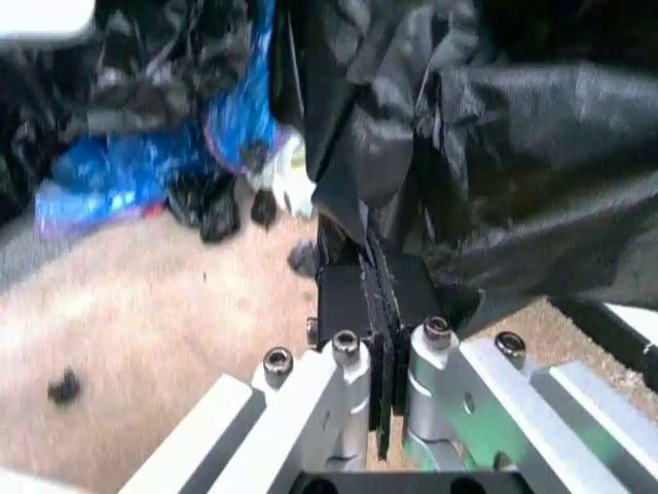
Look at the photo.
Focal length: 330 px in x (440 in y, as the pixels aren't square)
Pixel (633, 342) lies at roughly 49.3 cm from the camera.
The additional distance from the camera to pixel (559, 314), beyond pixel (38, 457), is 11.1 cm.
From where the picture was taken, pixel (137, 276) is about 60.0 cm away.
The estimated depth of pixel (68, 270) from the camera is 60.9 cm.
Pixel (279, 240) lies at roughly 64.1 cm from the camera.
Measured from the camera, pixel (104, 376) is 50.6 cm away.
